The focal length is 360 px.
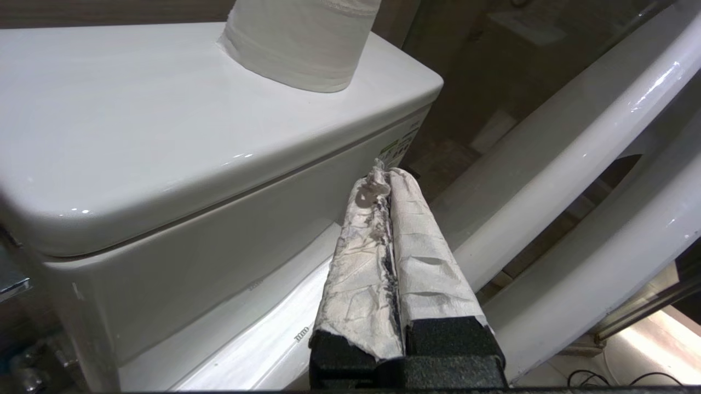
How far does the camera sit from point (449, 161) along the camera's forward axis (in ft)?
2.702

